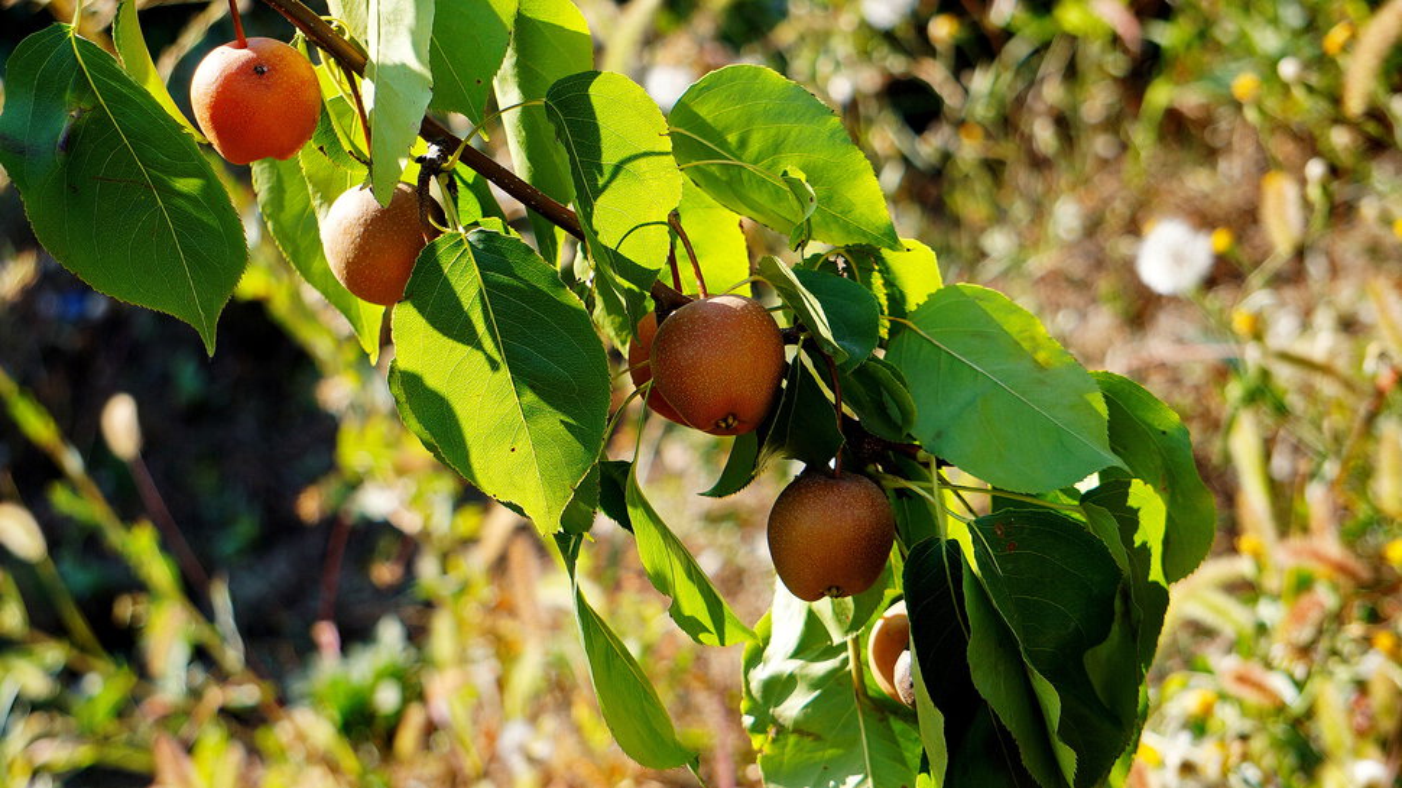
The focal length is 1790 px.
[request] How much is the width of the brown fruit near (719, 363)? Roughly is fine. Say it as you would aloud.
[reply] thirty-four millimetres
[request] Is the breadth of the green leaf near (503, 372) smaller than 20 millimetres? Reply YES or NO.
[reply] NO
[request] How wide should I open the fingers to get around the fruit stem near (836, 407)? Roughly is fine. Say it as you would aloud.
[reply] two millimetres
